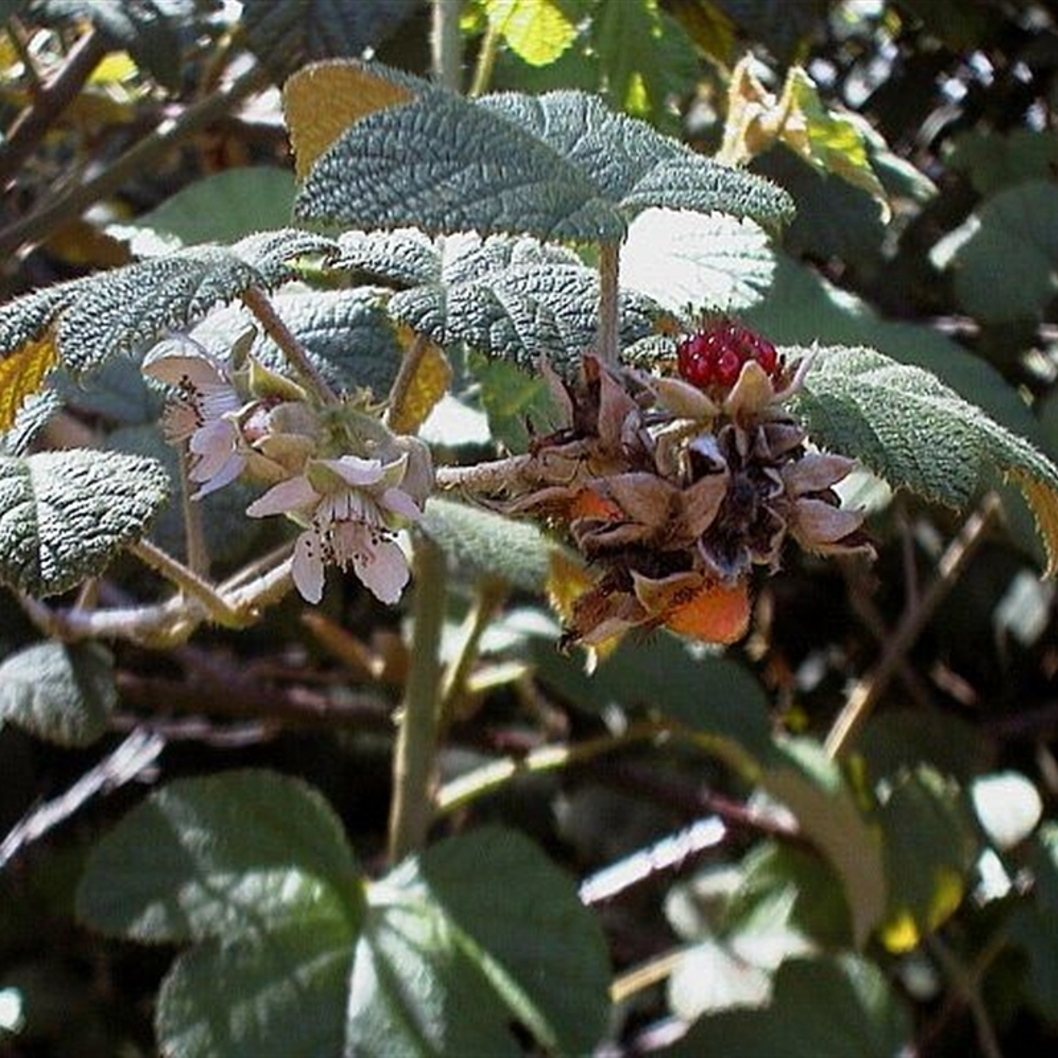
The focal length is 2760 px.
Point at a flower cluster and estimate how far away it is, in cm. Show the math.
Location: (681, 493)
Edge pixels: (509, 509), (851, 467)
Size in the image = √((851 - 509)² + (509 - 467)²) = 345 px
Actual size ≈ 3.6 cm
Distance = focal length × actual size / size in the image = 2760 × 3.6 / 345 = 28.8 cm
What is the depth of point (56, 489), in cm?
32.4
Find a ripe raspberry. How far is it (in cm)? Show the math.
Location: (722, 355)
Edge pixels: (676, 360), (774, 348)
Size in the image = √((774 - 676)² + (360 - 348)²) = 99 px
Actual size ≈ 1.1 cm
Distance = focal length × actual size / size in the image = 2760 × 1.1 / 99 = 30.7 cm
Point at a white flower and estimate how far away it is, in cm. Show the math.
Location: (345, 521)
Edge pixels: (287, 479), (409, 574)
Size in the image = √((409 - 287)² + (574 - 479)²) = 155 px
Actual size ≈ 1.7 cm
Distance = focal length × actual size / size in the image = 2760 × 1.7 / 155 = 30.3 cm
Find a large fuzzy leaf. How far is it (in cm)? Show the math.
Location: (515, 168)
Edge pixels: (296, 140), (788, 200)
Size in the image = √((788 - 296)² + (200 - 140)²) = 496 px
Actual size ≈ 5.4 cm
Distance = focal length × actual size / size in the image = 2760 × 5.4 / 496 = 30.0 cm
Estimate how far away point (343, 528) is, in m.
0.30
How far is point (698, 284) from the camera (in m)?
0.38
